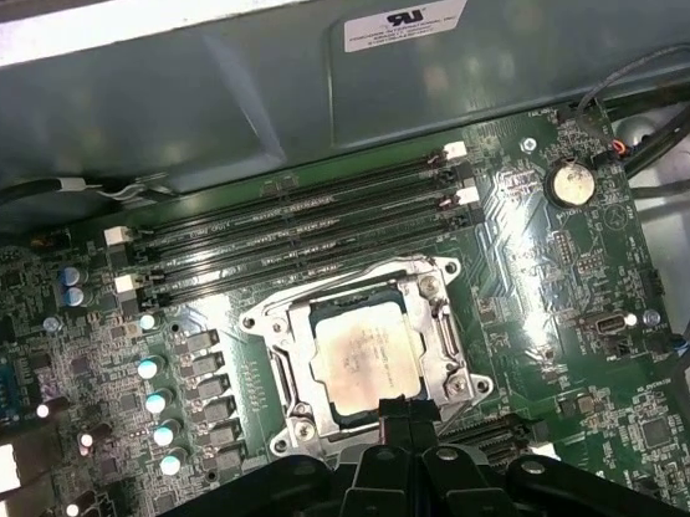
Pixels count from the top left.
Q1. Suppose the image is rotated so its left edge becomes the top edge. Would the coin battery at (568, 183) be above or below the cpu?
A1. below

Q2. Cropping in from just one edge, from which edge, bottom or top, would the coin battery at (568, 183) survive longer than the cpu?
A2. bottom

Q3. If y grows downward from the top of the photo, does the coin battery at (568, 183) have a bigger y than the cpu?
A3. no

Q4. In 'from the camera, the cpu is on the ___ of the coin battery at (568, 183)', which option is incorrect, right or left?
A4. right

